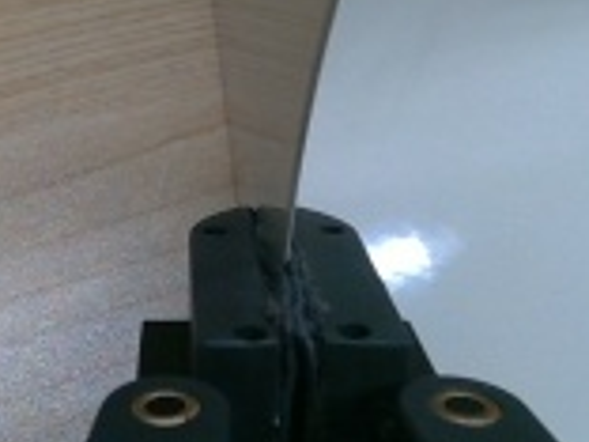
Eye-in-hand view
Query: Can you tell how far the spot at (16, 394) is from the camera?
a: 2.3 cm
b: 4.8 cm
c: 10.3 cm
Result: c
Query: distance camera the spot at (69, 122)
a: 4.6 cm
b: 12.7 cm
c: 6.4 cm
d: 9.0 cm
Result: b
Query: Please tell me the depth of the spot at (251, 368) as seen from the camera.
a: 12.4 cm
b: 7.6 cm
Result: b
Query: depth of the spot at (420, 126) relative to the spot at (447, 409), how much more
a: 12.2 cm
b: 6.9 cm
c: 21.5 cm
Result: b
Query: what depth is the spot at (538, 13) at
a: 16.2 cm
b: 8.9 cm
Result: a
Query: Distance between the spot at (447, 409) and the spot at (538, 13) please
a: 5.5 cm
b: 22.3 cm
c: 11.1 cm
Result: c
